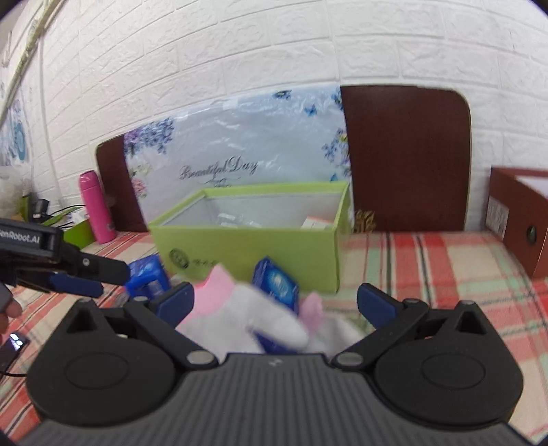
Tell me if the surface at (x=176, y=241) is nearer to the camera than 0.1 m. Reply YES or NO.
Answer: NO
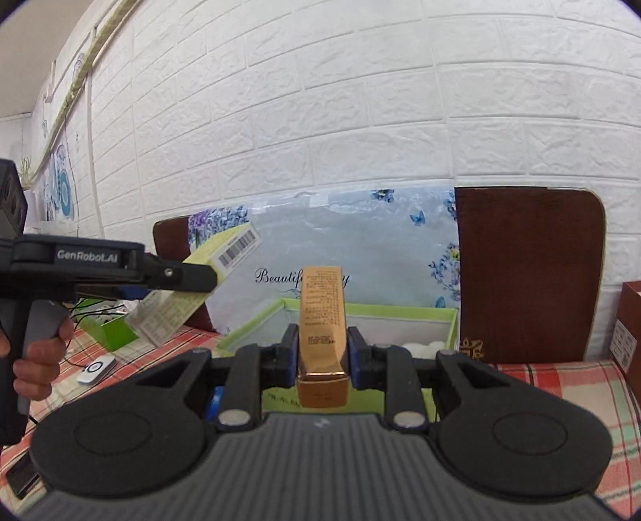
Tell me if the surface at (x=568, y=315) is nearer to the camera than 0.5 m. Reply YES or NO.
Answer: YES
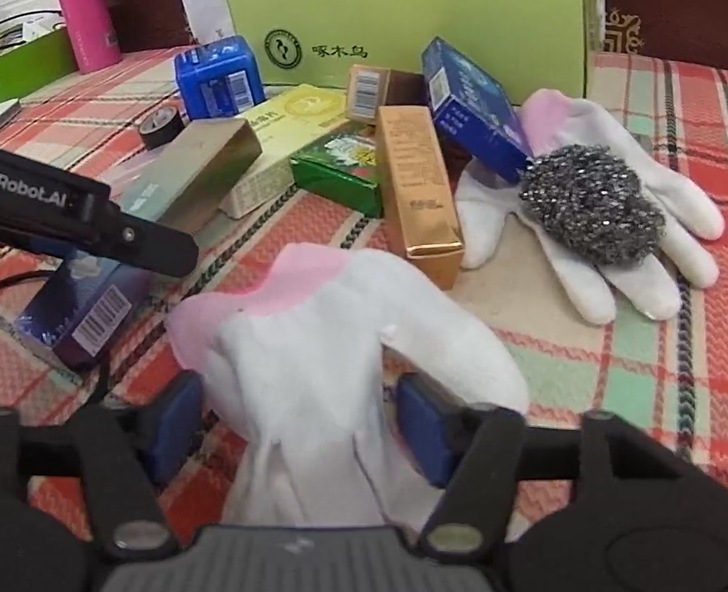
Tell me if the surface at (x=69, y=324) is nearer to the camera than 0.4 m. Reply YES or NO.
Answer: YES
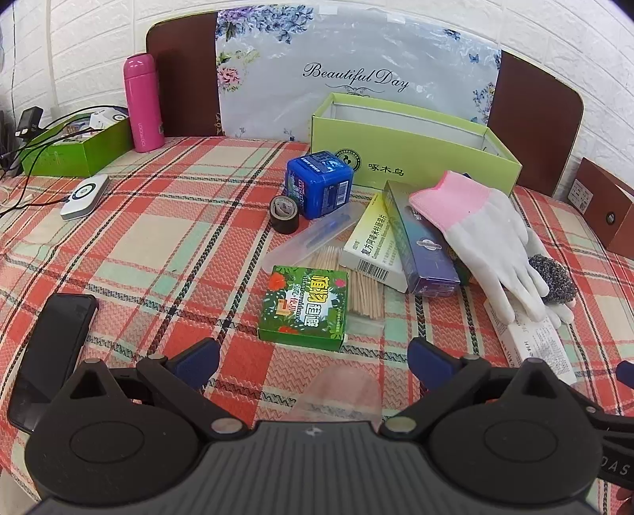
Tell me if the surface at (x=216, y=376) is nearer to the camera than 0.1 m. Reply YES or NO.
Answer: NO
